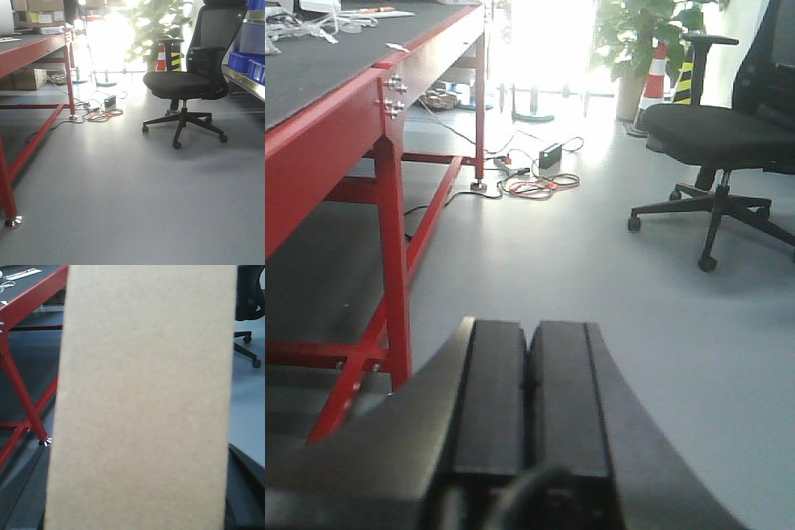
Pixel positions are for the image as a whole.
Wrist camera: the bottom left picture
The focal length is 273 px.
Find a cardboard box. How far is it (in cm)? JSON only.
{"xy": [144, 398], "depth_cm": 7.7}
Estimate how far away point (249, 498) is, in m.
0.078
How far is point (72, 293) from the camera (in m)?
0.080
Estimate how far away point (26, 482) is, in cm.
8.2
